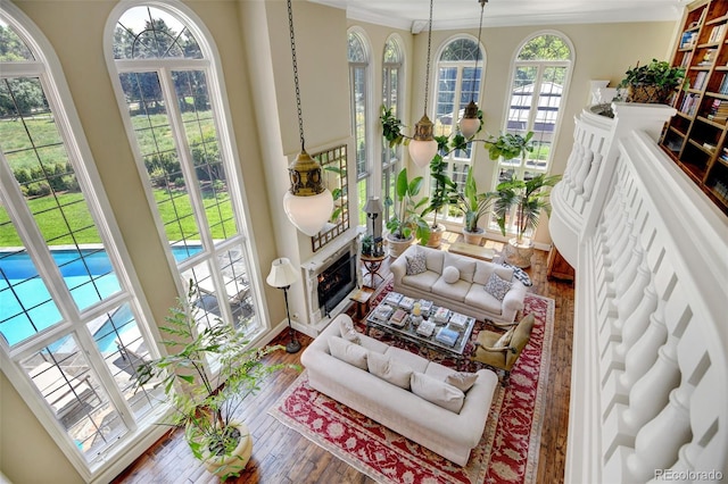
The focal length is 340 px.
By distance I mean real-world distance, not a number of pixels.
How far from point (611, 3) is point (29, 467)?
9.16 m

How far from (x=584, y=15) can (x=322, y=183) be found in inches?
271

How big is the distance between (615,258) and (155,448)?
5.12m

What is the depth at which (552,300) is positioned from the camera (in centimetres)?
648

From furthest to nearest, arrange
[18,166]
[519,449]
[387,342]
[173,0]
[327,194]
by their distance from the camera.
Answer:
[387,342] → [519,449] → [173,0] → [18,166] → [327,194]

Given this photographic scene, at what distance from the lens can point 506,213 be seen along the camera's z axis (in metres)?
7.63

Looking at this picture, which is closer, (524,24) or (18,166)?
(18,166)

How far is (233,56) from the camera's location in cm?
404

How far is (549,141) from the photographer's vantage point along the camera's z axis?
24.1 ft

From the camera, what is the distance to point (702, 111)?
459 centimetres

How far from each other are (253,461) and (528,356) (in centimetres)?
418

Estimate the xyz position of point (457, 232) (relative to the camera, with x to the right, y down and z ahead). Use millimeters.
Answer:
(2563, -264, 9188)

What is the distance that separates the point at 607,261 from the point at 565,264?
5.57 m

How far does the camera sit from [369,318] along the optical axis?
17.9ft

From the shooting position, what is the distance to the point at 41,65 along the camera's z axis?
8.78ft

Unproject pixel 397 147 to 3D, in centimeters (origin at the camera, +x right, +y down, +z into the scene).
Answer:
(84, -237, 838)

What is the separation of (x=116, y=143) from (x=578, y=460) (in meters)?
4.14

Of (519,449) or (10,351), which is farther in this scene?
(519,449)

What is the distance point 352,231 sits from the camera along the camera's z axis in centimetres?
614

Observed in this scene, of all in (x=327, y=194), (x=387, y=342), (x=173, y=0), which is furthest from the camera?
(x=387, y=342)

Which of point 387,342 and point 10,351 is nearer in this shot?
point 10,351

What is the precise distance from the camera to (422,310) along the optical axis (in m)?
5.54

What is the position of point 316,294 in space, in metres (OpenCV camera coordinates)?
(-0.78, 0.88, 5.59)
